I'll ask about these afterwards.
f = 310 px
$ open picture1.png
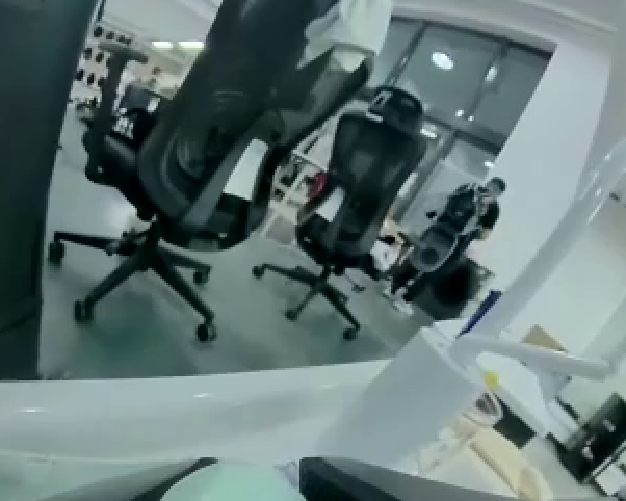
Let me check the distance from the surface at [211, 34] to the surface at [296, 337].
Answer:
roughly 117.7 centimetres
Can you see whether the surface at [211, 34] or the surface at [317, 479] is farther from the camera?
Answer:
the surface at [211, 34]
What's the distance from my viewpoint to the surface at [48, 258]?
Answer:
roughly 87.9 centimetres
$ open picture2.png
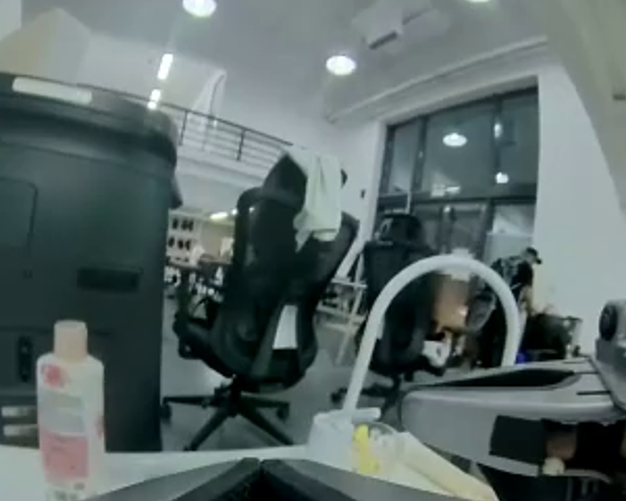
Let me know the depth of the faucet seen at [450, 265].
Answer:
roughly 39.1 centimetres
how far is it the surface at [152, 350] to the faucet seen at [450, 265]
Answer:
roughly 58.7 centimetres
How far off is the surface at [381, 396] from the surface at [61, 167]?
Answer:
roughly 192.6 centimetres
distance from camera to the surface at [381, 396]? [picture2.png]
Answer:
roughly 181.4 centimetres
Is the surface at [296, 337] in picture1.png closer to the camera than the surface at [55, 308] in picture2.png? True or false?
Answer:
false
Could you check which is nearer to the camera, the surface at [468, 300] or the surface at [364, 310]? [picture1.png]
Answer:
the surface at [364, 310]
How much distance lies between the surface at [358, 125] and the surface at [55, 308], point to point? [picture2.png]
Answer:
roughly 735.7 centimetres
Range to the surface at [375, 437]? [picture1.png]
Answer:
roughly 17.4 centimetres
